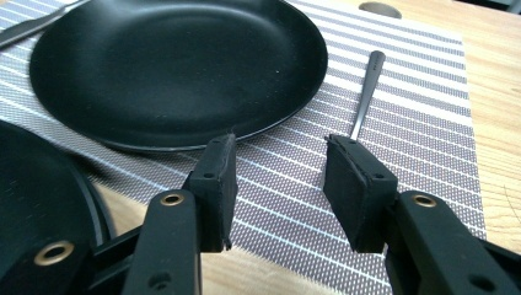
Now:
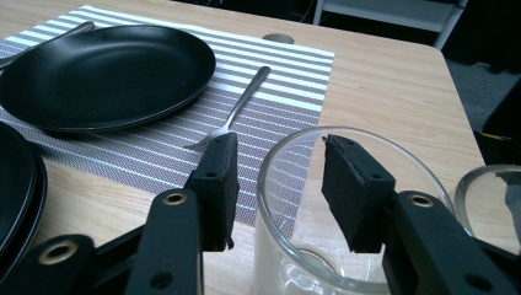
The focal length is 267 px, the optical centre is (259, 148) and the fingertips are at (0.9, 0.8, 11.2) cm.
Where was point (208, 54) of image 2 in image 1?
[307, 27]
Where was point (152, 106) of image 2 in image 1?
[242, 106]
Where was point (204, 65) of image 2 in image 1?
[305, 46]
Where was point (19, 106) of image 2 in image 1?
[60, 98]
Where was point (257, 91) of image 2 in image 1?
[376, 89]
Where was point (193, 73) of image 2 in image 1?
[289, 55]
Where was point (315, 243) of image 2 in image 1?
out of view
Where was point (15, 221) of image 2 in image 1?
out of view
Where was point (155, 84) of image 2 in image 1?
[239, 69]
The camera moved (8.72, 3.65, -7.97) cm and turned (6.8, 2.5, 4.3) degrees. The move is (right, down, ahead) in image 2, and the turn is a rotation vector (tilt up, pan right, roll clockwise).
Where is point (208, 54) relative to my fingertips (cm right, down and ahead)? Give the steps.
Match in image 1: (307, 27)
Lens distortion: small
Without the rotation = (307, 27) rotated by (-6.8, -2.5, -4.3) degrees = (286, 61)
Shift in x = 286 − 208 = 78 px
Pixels from centre = 286 − 259 = 27 px
Depth = (focal length × move right − pixels from centre × move ahead) ÷ shift = (267 × 8.72 − 27 × (-7.97)) ÷ 78 = (2328.24 − (-215.19)) ÷ 78 = 2543.43 ÷ 78 = 32.6 cm
Right of the camera = (x − centre x) × depth ÷ focal length = (208 − 259) × 32.6 ÷ 267 = -6.2 cm
Down from the camera = (y − centre y) × depth ÷ focal length = (54 − 148) × 32.6 ÷ 267 = -11.5 cm
Offset = (right, down, depth) − fingertips = (-6.2, -11.5, 32.6) − (0.9, 0.8, 11.2) = (-7.1, -12.3, 21.4) cm
Between the fingers? no
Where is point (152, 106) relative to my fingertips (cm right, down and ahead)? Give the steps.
Match in image 1: (242, 106)
Lens distortion: small
Without the rotation = (242, 106) rotated by (-6.8, -2.5, -4.3) degrees = (229, 140)
Shift in x = 229 − 152 = 77 px
Pixels from centre = 229 − 259 = -30 px
Depth = (focal length × move right − pixels from centre × move ahead) ÷ shift = (267 × 8.72 − (-30) × (-7.97)) ÷ 77 = (2328.24 − 239.1) ÷ 77 = 2089.14 ÷ 77 = 27.1 cm
Right of the camera = (x − centre x) × depth ÷ focal length = (152 − 259) × 27.1 ÷ 267 = -10.9 cm
Down from the camera = (y − centre y) × depth ÷ focal length = (106 − 148) × 27.1 ÷ 267 = -4.3 cm
Offset = (right, down, depth) − fingertips = (-10.9, -4.3, 27.1) − (0.9, 0.8, 11.2) = (-11.8, -5.1, 15.9) cm
Between the fingers? no
